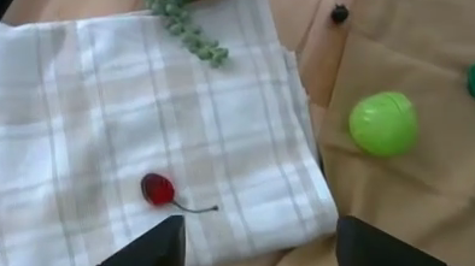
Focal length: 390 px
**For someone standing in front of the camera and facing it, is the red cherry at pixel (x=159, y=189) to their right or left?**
Right

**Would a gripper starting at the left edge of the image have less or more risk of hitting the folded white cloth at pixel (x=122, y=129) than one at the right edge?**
More

